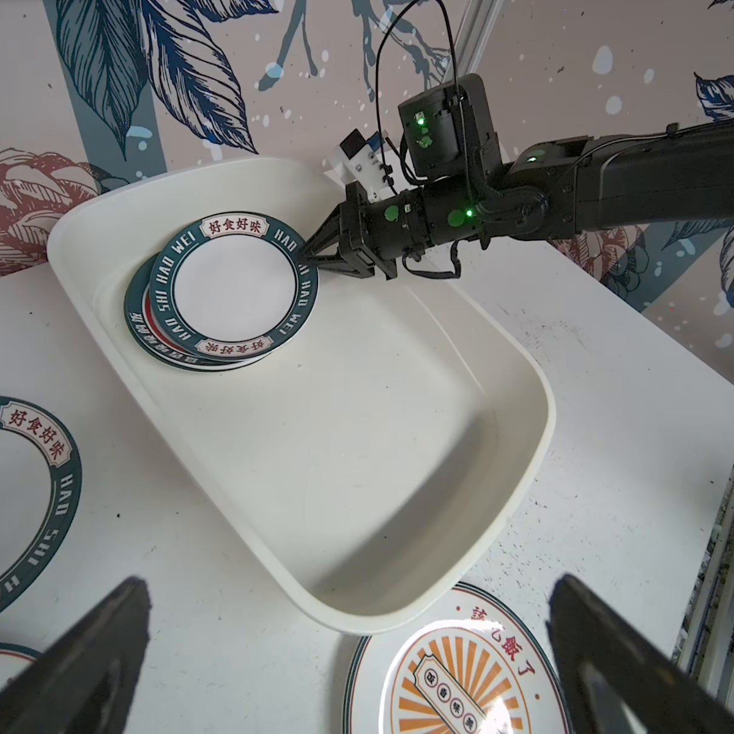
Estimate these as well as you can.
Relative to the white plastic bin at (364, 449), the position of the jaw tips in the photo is lower.
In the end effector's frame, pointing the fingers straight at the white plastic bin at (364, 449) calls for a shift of 0.022 m right and 0.180 m down.
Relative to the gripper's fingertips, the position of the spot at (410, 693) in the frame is lower.
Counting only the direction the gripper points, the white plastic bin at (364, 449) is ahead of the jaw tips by 0.277 m.
